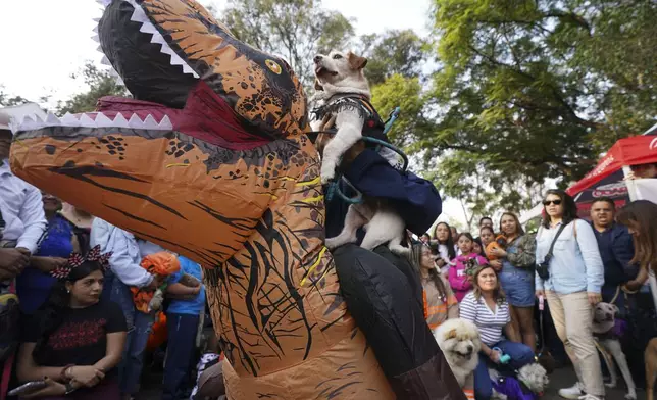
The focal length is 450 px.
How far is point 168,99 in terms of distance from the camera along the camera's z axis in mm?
1467

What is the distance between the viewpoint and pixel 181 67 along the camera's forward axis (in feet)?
4.65

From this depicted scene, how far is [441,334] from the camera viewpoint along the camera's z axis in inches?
166

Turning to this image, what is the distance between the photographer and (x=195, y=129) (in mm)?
1438

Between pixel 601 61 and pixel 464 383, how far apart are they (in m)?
6.89

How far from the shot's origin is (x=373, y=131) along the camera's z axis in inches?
80.5

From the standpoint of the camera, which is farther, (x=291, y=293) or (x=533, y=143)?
(x=533, y=143)

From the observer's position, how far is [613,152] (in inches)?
253

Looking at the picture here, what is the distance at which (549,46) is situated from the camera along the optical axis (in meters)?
11.3

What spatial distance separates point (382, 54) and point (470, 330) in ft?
61.2

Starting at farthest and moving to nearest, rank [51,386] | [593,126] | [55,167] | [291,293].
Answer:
[593,126] > [51,386] > [291,293] > [55,167]

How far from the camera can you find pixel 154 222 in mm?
1374

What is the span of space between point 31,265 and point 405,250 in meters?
2.93

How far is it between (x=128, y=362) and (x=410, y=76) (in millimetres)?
18762

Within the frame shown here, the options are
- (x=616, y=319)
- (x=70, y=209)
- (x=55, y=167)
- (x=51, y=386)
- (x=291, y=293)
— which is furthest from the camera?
(x=616, y=319)

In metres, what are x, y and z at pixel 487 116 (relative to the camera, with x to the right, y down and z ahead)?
(4.03, -2.11, 11.43)

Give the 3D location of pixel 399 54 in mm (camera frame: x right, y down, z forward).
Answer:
(3290, -6746, 20859)

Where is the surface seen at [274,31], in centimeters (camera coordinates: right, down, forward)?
(-204, -644, 1716)

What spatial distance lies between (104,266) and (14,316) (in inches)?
28.2

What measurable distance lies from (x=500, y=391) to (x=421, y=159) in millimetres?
9553

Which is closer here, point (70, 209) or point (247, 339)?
point (247, 339)

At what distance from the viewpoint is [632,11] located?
775cm

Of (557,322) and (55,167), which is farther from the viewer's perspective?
(557,322)
